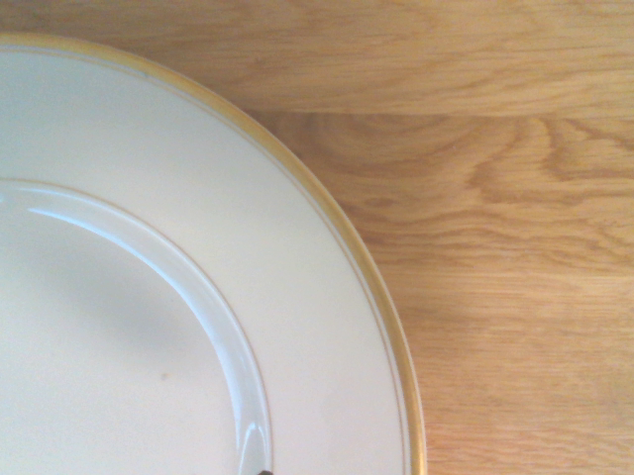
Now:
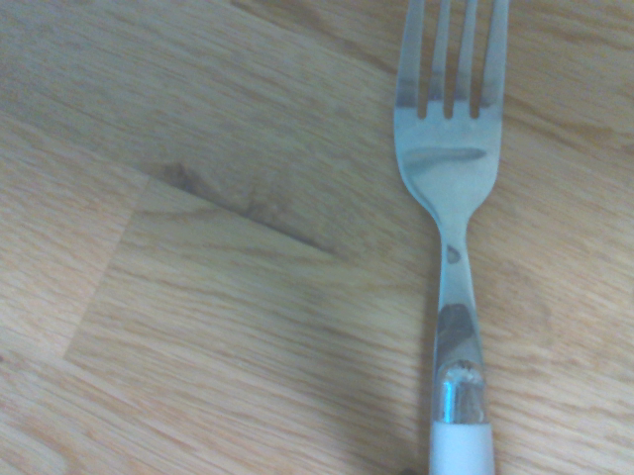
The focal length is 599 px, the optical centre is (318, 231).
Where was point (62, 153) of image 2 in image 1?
out of view
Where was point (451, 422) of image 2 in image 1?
out of view
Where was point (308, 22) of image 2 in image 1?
out of view
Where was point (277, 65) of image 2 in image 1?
out of view
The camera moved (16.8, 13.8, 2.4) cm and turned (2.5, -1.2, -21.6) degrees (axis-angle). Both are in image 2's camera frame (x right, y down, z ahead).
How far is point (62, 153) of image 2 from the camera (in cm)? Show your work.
Same point in image 1: out of view, so can't triangulate
Depth by eye: about 15.2 cm
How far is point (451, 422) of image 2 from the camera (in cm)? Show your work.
Same point in image 1: out of view, so can't triangulate
Depth by eye: about 13.3 cm
